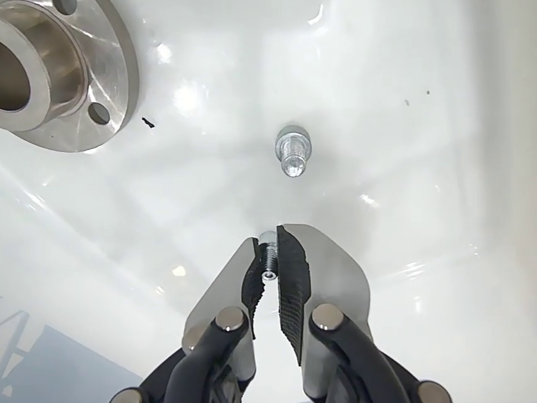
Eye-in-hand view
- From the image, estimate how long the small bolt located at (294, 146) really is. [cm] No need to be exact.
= 2
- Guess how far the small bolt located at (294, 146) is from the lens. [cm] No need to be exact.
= 10
